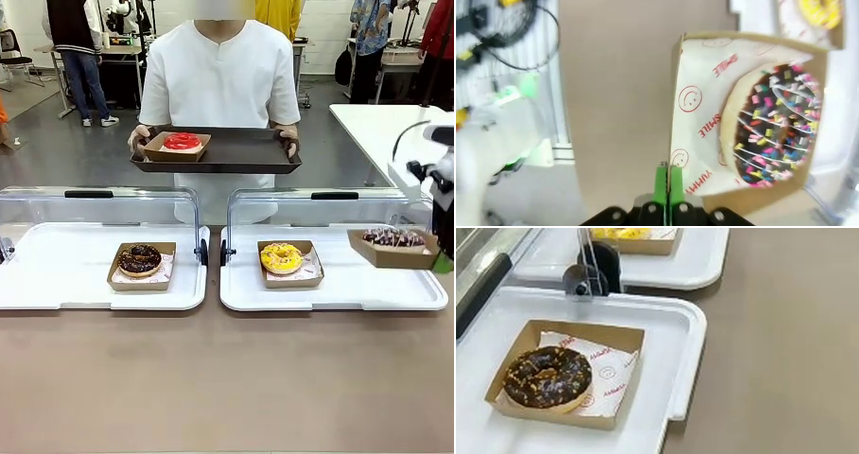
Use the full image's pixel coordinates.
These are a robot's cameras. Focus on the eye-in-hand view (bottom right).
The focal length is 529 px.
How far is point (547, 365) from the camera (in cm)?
55.4
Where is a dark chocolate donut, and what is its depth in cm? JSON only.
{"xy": [548, 374], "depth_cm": 54.3}
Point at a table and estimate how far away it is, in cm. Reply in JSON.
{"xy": [816, 317], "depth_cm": 63.3}
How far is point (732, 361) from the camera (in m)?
0.585
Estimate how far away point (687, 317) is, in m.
0.608
